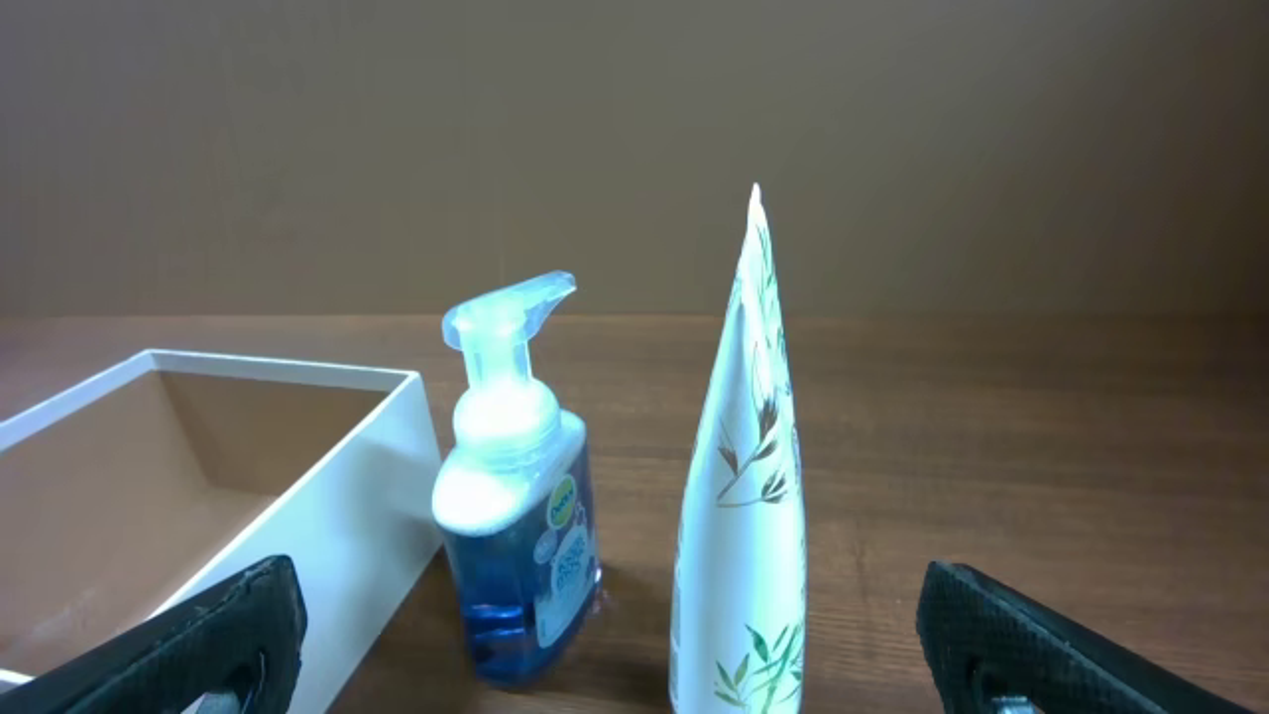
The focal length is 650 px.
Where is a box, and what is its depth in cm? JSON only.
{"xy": [205, 463], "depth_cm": 40.4}
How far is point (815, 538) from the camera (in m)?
0.353
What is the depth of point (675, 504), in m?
0.384
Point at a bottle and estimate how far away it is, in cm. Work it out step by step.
Location: (512, 498)
Opposite edges: (435, 488), (587, 474)
Apparent size = √((587 - 435)² + (488 - 474)²) = 153 px
Real size ≈ 6.2 cm
Depth = focal length × real size / apparent size = 650 × 6.2 / 153 = 26.3 cm
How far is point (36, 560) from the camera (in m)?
0.321
